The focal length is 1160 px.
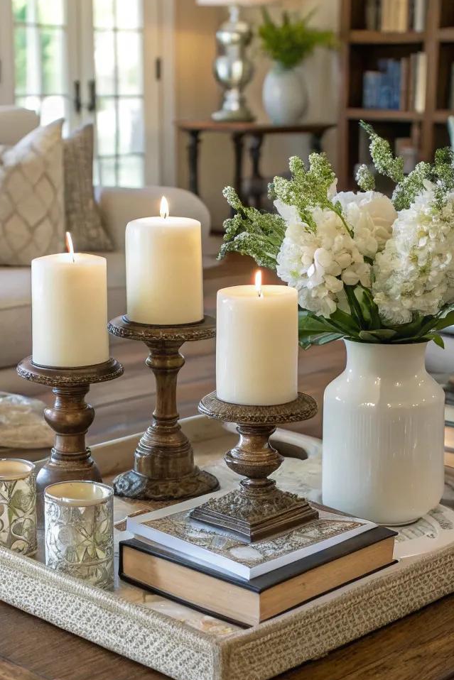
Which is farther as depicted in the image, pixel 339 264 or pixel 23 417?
pixel 23 417

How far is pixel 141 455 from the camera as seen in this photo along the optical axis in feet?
4.92

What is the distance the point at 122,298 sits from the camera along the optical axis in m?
3.31

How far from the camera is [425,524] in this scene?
54.9 inches

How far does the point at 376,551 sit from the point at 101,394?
3.41 ft

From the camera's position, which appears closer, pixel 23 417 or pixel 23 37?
pixel 23 417

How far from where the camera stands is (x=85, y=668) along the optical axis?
1080 mm

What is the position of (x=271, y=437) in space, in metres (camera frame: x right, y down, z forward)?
(0.07, 0.15, 1.81)

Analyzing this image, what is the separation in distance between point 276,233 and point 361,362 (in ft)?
0.62

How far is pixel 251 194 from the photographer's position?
596 centimetres

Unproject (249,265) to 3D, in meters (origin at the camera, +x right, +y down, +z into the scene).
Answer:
(0.10, -0.33, 5.08)

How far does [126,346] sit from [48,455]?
1.05 metres

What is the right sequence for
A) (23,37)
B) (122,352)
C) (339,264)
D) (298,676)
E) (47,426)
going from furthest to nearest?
1. (23,37)
2. (122,352)
3. (47,426)
4. (339,264)
5. (298,676)

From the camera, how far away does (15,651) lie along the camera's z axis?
1114 mm

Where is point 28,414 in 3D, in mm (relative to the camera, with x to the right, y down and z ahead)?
(-329, 124, 1938)

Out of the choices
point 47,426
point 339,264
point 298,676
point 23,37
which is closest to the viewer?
point 298,676

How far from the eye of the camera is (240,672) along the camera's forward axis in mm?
1025

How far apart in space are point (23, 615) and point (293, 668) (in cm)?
30

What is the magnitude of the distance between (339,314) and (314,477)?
0.33 meters

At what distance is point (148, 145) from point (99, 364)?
17.2ft

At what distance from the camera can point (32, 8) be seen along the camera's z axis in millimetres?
5822

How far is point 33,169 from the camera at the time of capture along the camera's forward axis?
3.38m

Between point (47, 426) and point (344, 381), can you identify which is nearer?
point (344, 381)
